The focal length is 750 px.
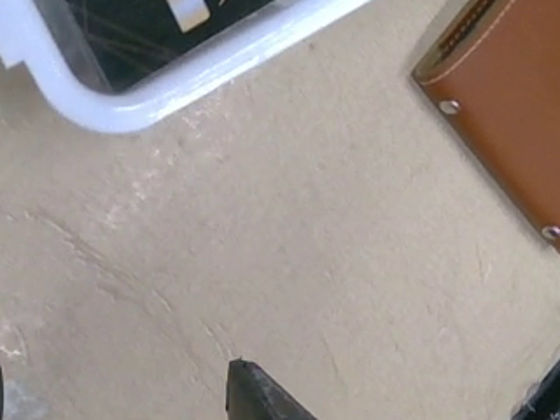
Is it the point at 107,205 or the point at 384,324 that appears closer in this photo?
the point at 107,205

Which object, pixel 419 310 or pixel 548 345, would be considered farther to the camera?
pixel 548 345

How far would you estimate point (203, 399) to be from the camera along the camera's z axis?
0.257m

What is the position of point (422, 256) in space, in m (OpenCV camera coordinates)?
(0.051, 0.018, 0.293)

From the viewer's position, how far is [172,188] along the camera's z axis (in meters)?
0.236

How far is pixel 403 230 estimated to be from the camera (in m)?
0.286

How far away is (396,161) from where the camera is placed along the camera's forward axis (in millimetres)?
278

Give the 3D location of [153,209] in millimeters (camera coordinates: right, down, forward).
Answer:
(-40, 0, 234)

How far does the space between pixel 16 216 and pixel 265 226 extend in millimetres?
84

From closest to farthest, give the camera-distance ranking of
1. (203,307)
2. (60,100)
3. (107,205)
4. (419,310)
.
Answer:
(60,100) < (107,205) < (203,307) < (419,310)

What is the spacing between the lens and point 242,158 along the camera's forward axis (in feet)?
0.810

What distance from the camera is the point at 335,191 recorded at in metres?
0.268

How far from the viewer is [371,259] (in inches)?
11.08

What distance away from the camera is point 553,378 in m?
0.346

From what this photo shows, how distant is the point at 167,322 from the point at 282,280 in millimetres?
44

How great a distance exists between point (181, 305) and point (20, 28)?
0.358 feet

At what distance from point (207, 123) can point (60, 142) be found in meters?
0.048

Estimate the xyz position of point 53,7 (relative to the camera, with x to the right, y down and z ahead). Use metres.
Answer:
(-0.053, -0.047, 0.172)

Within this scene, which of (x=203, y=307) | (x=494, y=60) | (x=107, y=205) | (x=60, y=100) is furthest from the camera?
(x=494, y=60)

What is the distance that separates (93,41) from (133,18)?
0.46 inches

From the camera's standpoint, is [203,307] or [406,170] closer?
[203,307]

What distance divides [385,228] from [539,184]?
0.061 metres

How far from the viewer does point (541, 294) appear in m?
0.330
